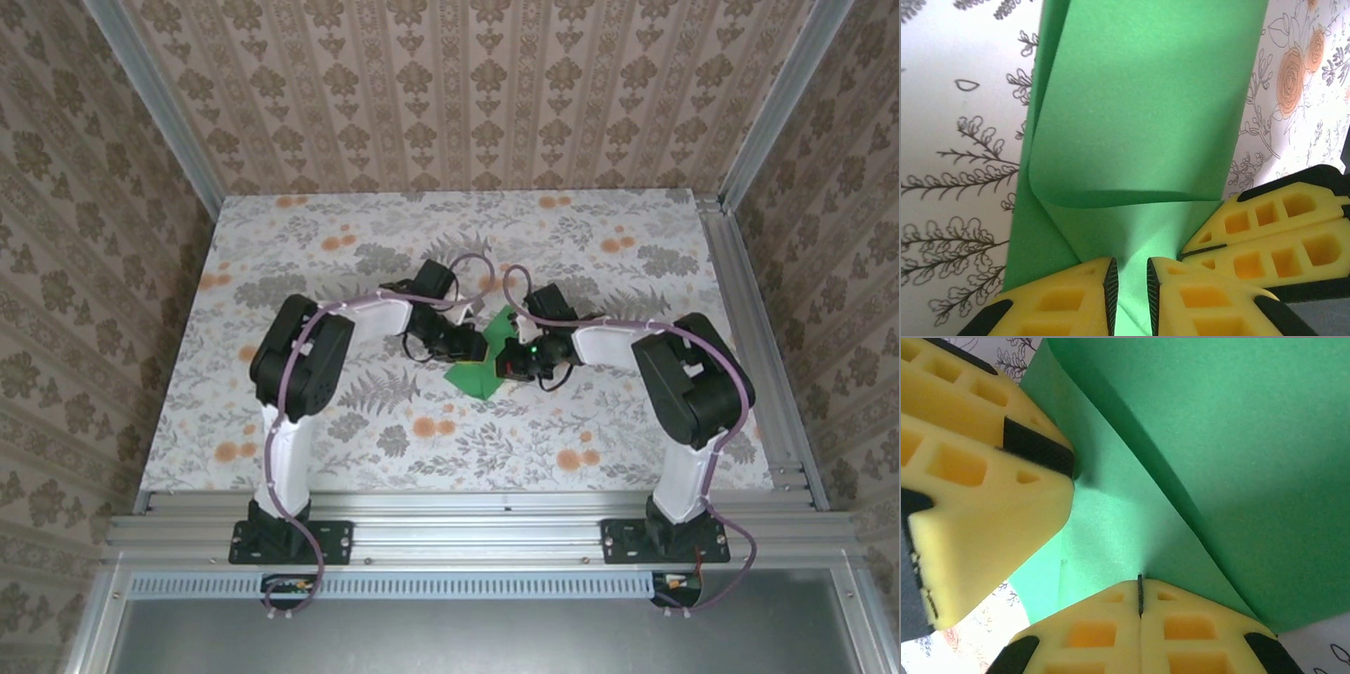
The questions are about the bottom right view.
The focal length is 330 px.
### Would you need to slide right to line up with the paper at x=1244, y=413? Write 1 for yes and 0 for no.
1

